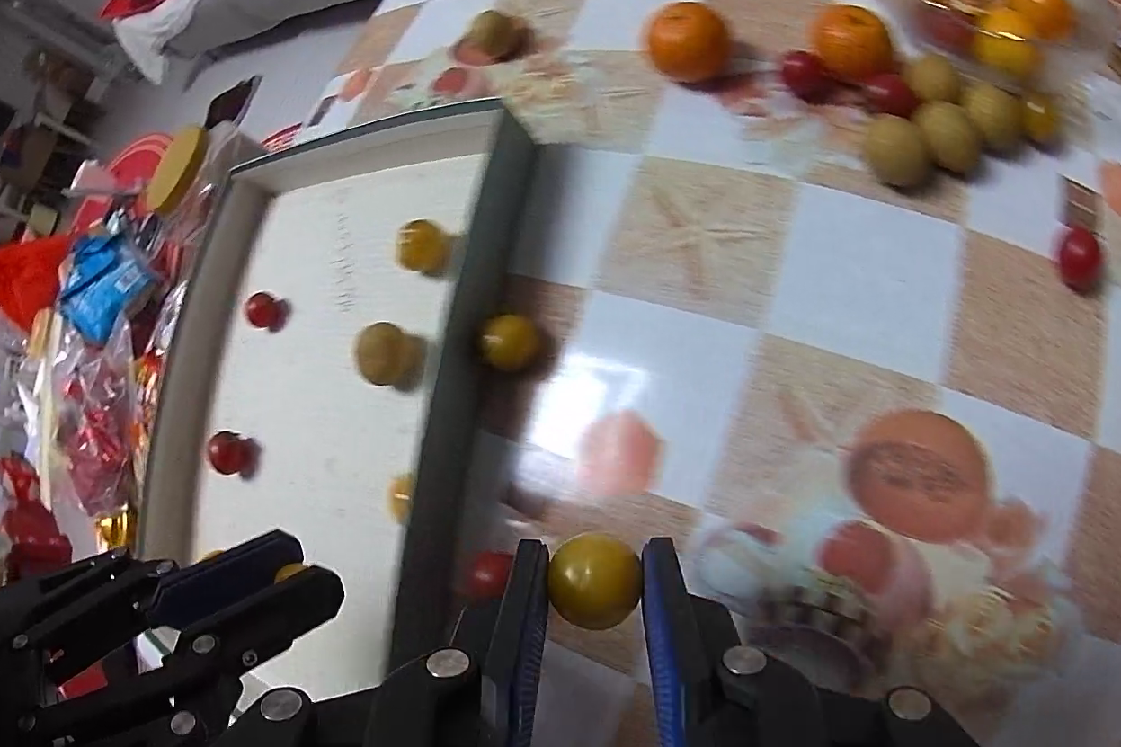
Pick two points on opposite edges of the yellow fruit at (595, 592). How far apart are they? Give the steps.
Physical span ~ 2.1 cm
Opposite edges: (595, 533), (595, 629)
Span in pixels = 629 - 533 = 96 px
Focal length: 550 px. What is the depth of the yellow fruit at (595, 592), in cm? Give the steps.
Depth = focal length * physical span / span in pixels = 550 * 2.1 / 96 = 12.0 cm
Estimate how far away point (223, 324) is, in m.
0.285
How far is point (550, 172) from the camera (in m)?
0.224
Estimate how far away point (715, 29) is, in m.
0.180
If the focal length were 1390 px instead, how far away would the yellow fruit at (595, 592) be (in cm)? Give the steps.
Depth = focal length * physical span / span in pixels = 1390 * 2.1 / 96 = 30.4 cm
